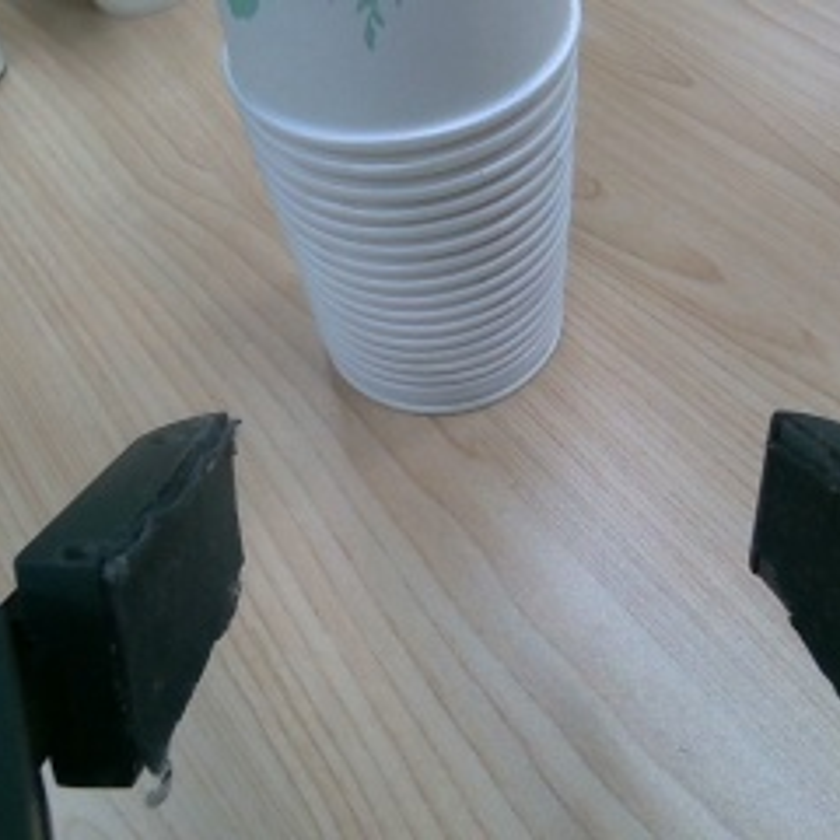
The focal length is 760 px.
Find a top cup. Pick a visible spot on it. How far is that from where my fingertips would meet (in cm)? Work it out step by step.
Where the fingertips would meet: pixel (496, 463), depth ≈ 11.2 cm
Top cup: pixel (390, 75), depth ≈ 12.7 cm
Forward = object depth − fingertip depth = 12.7 − 11.2 = 1.5 cm
Right of the fingertips ≈ -1.7 cm
Down from the fingertips ≈ -6.4 cm
Total distance = √(forward² + right² + down²) = √(1.5² + (-1.7)² + (-6.4)²) = 6.8 cm
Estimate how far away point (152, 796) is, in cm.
17.1
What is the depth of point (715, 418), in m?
0.207
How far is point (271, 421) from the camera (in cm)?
22.0
